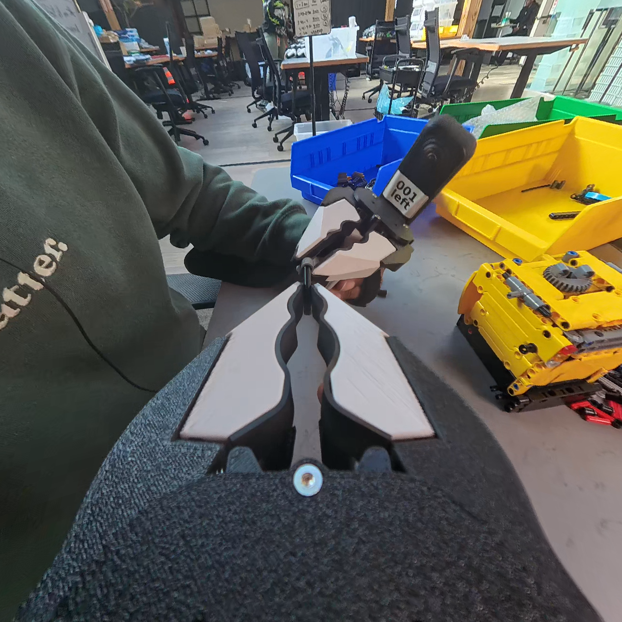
(1) What's the straight distance from the spot at pixel (331, 40) over to the spot at pixel (374, 82) in centimetres? Format: JSON
Solution: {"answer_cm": 334.6}
(2) Does the camera see the spot at pixel (331, 40) from a shorter distance than the spot at pixel (265, 240)? Format: JSON
Solution: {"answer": false}
(3) Which lies at the greater depth: the spot at pixel (532, 524) or the spot at pixel (332, 277)? Format: JSON
Solution: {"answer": "spot at pixel (332, 277)"}
